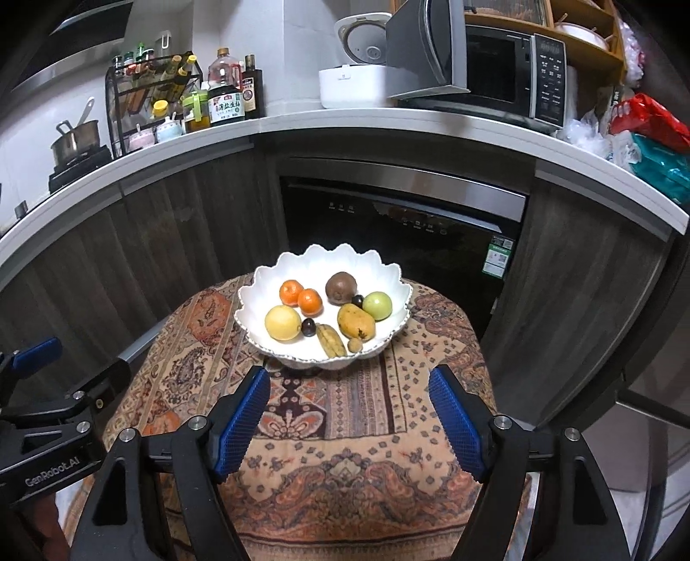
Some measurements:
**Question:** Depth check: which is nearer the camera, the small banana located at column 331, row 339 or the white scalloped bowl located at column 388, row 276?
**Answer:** small banana

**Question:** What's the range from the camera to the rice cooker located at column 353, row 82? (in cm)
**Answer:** 59.6

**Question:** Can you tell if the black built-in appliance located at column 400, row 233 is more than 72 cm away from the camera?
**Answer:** No.

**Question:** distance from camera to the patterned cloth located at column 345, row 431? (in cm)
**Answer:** 30.8

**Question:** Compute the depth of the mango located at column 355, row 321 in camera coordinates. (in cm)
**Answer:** 40.5

